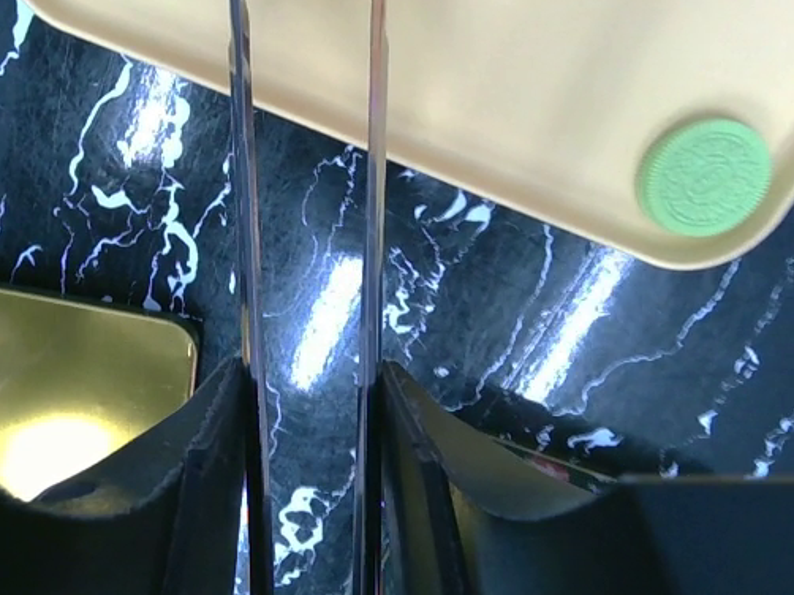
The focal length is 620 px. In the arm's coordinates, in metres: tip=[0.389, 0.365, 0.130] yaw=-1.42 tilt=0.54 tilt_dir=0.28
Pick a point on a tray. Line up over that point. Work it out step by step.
Tray: pixel (557, 37)
Spot straight below the gripper: (337, 245)
Offset right in the image ≈ 0.080 m
Offset up in the image ≈ 0.080 m
Image right, in the arm's axes = (cos(yaw), sin(yaw)) = (cos(-1.42), sin(-1.42)) = (0.150, -0.989)
Image up, in the arm's axes = (-sin(yaw), cos(yaw)) = (0.989, 0.150)
Move = offset right × image right + offset up × image up = 0.080 × (0.150, -0.989) + 0.080 × (0.989, 0.150) = (0.091, -0.067) m
Goal = tip + move = (0.389, 0.365) + (0.091, -0.067) = (0.480, 0.298) m
Distance to move = √(0.091² + (-0.067)²) = 0.113 m
Lined up before the move (within 0.02 m)? 0.113 ≥ 0.02, so no
